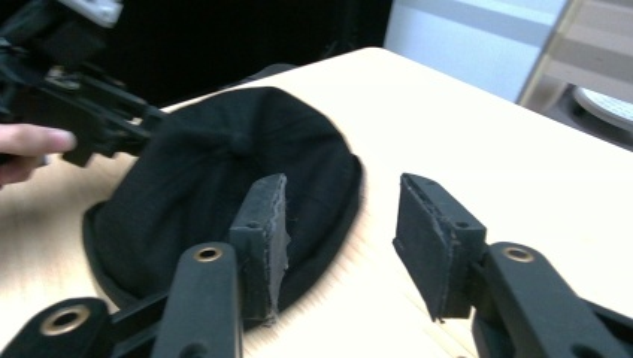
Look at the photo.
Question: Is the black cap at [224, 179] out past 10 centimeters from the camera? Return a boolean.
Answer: True

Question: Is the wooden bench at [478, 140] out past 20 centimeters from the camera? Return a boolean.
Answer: True

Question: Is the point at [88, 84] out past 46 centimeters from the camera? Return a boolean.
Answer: False

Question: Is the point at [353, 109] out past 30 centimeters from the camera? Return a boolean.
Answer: True

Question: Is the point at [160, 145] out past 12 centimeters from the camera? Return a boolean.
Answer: True

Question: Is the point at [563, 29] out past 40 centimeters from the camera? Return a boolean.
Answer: True

